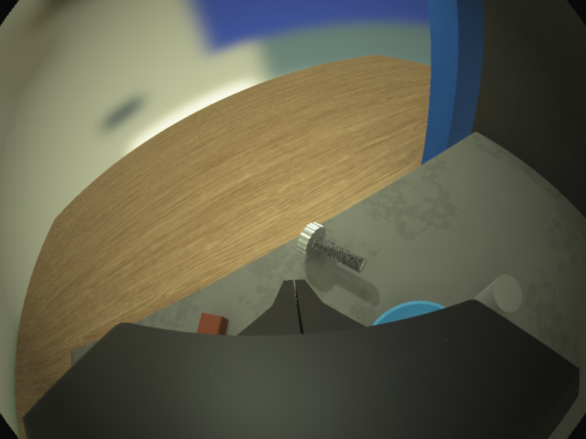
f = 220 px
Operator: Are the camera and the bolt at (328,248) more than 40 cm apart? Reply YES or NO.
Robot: NO
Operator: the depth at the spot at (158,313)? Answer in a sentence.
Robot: It's 24 cm away.
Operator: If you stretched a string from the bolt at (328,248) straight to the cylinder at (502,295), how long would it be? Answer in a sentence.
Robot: The distance is about 18 cm.
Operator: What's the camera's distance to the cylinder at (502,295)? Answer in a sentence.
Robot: I'd estimate 12 cm.
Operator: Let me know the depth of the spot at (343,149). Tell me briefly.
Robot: Somewhere near 157 cm.
